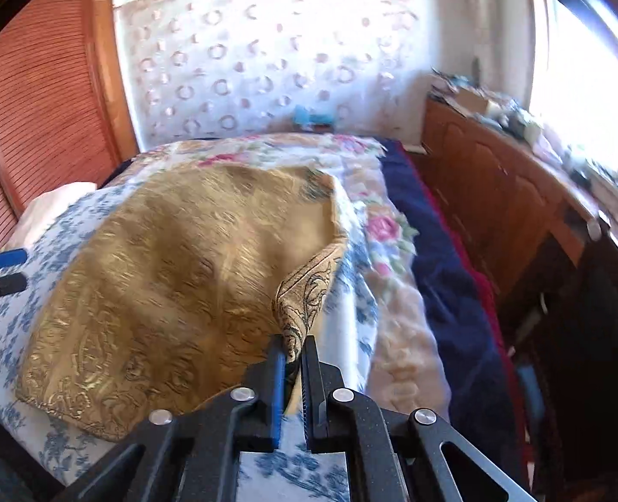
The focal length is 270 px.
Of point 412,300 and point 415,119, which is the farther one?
point 415,119

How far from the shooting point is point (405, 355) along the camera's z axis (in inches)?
20.03

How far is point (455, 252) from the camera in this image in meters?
0.72

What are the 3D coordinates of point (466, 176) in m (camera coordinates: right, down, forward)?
(0.917, -0.455, 1.378)

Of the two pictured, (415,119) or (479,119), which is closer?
(479,119)

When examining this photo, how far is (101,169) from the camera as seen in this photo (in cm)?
107.7

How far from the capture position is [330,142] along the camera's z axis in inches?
53.48

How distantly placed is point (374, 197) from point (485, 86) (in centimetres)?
141.4

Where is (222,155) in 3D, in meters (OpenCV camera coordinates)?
(-0.412, -0.476, 1.245)

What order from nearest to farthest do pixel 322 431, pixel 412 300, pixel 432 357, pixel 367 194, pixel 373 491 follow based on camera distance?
1. pixel 373 491
2. pixel 322 431
3. pixel 432 357
4. pixel 412 300
5. pixel 367 194

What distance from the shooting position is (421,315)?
0.57 m

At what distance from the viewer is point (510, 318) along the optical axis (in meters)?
1.02

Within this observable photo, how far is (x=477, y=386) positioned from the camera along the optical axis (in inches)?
17.18

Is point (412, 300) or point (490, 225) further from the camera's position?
point (490, 225)

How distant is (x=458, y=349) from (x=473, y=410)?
0.14 meters

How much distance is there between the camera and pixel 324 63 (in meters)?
1.67

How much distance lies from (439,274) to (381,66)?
5.643 ft

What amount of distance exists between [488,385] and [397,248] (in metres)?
0.43

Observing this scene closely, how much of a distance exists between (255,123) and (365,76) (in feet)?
3.01

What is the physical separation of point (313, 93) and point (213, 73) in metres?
0.77

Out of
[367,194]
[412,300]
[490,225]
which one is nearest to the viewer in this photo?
[412,300]

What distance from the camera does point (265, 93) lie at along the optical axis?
1.82 metres

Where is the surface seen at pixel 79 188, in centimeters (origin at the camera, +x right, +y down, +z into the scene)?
(-50.5, -16.0, 44.6)
